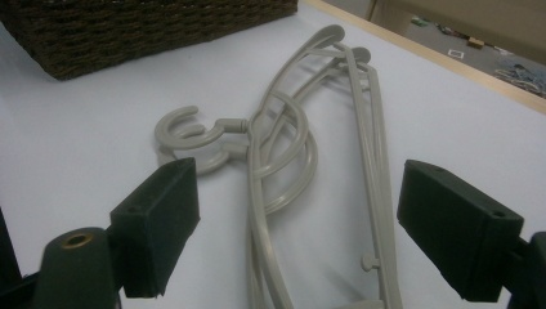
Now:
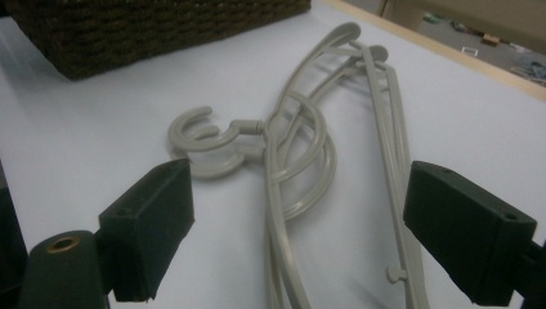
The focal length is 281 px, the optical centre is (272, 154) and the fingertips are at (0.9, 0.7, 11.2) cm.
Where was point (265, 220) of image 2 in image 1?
[248, 215]
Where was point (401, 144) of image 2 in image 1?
[379, 142]
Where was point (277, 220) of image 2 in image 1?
[259, 214]
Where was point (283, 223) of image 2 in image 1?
[265, 217]
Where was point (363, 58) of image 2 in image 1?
[346, 59]
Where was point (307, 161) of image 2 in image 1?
[289, 157]
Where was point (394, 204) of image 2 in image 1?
[370, 197]
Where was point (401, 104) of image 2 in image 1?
[381, 104]
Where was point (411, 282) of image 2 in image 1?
[383, 270]
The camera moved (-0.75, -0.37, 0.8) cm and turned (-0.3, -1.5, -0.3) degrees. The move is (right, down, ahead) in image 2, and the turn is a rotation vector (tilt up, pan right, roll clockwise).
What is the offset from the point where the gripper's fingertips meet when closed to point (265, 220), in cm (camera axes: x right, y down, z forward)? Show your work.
Match in image 1: (248, 215)
Lens distortion: small
Corrected for the turn = (248, 215) rotated by (0.3, 1.5, 0.3) degrees = (255, 213)
Shift in x = 255 − 265 = -10 px
Pixels from centre = 255 − 272 = -17 px
Depth = (focal length × move right − pixels from centre × move ahead) / shift = (281 × (-0.75) − (-17) × 0.8) / (-10) = (-210.75 − (-13.6)) / (-10) = -197.15 / (-10) = 19.7 cm
Right of the camera = (x − centre x) × depth / focal length = (265 − 272) × 19.7 / 281 = -0.5 cm
Down from the camera = (y − centre y) × depth / focal length = (220 − 154) × 19.7 / 281 = 4.6 cm
From the fingertips = (right, down, depth) − fingertips = (-0.5, 4.6, 19.7) − (0.9, 0.7, 11.2) = (-1.4, 3.9, 8.5) cm
Between the fingers? no
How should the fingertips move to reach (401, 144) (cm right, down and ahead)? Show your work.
Match in image 1: (379, 142)
Lens distortion: small
Corrected for the turn = (379, 142) rotated by (0.3, 1.5, 0.3) degrees = (388, 141)
Shift in x = 388 − 401 = -13 px
Pixels from centre = 388 − 272 = 116 px
Depth = (focal length × move right − pixels from centre × move ahead) / shift = (281 × (-0.75) − 116 × 0.8) / (-13) = (-210.75 − 92.8) / (-13) = -303.55 / (-13) = 23.4 cm
Right of the camera = (x − centre x) × depth / focal length = (401 − 272) × 23.4 / 281 = 10.7 cm
Down from the camera = (y − centre y) × depth / focal length = (144 − 154) × 23.4 / 281 = -0.8 cm
From the fingertips = (right, down, depth) − fingertips = (10.7, -0.8, 23.4) − (0.9, 0.7, 11.2) = (9.8, -1.5, 12.2) cm
Between the fingers? no
